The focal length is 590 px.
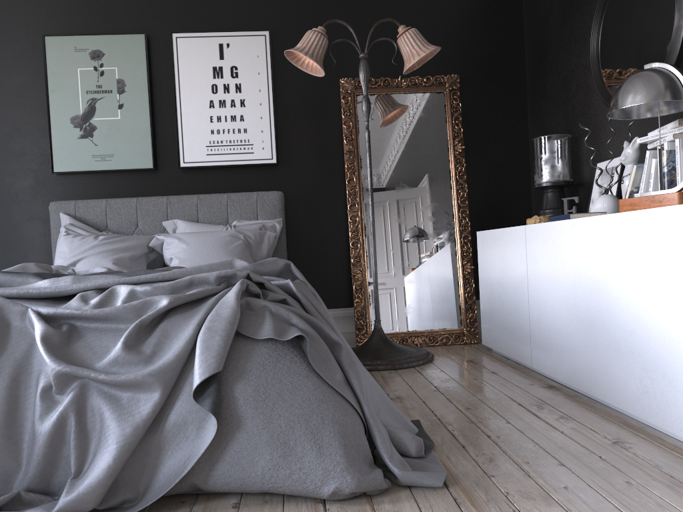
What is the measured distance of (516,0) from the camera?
16.2 feet

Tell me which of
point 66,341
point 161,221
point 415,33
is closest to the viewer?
point 66,341

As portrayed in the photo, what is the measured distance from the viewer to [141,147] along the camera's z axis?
466 centimetres

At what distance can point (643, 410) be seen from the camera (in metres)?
2.37

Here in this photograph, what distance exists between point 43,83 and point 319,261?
2571 mm

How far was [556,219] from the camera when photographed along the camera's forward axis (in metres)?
3.10

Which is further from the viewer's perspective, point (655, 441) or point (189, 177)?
point (189, 177)

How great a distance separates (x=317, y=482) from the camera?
6.02 feet

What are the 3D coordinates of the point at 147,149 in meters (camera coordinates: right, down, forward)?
(-1.53, -0.93, 4.66)

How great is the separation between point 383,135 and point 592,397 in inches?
107

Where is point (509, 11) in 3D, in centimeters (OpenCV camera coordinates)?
(140, -214, 492)

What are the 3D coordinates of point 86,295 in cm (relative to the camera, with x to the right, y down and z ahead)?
(-99, 11, 231)

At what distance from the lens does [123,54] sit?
463cm

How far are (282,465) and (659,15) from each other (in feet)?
9.74

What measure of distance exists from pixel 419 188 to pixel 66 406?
344 cm

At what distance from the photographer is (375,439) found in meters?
2.00

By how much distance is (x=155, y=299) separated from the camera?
2114 millimetres

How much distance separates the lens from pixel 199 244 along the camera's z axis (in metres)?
4.05

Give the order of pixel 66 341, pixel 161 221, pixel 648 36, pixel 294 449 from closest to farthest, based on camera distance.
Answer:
pixel 294 449
pixel 66 341
pixel 648 36
pixel 161 221

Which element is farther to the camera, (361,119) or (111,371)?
(361,119)

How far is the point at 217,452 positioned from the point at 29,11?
4272 millimetres

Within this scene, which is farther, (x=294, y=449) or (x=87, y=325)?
(x=87, y=325)

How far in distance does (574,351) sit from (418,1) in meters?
3.28
